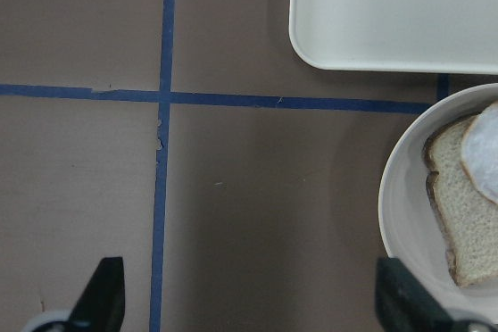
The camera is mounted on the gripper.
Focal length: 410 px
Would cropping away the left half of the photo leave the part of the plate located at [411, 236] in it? yes
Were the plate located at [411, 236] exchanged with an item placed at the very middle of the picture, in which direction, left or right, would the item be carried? right
